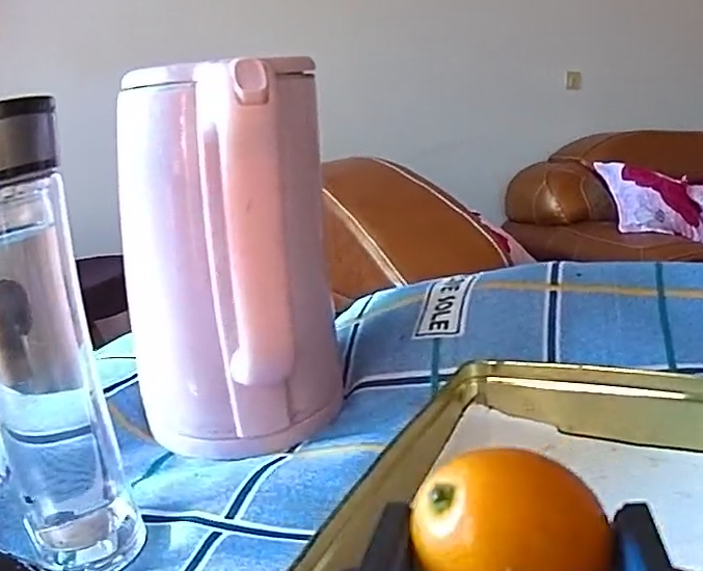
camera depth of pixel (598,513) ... 9.8 cm.
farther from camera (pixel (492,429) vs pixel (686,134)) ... Pixel (686,134).
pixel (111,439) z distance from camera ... 29.1 cm.
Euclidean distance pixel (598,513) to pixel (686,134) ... 326.5 cm.
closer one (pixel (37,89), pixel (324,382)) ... Pixel (324,382).
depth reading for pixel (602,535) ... 9.5 cm.
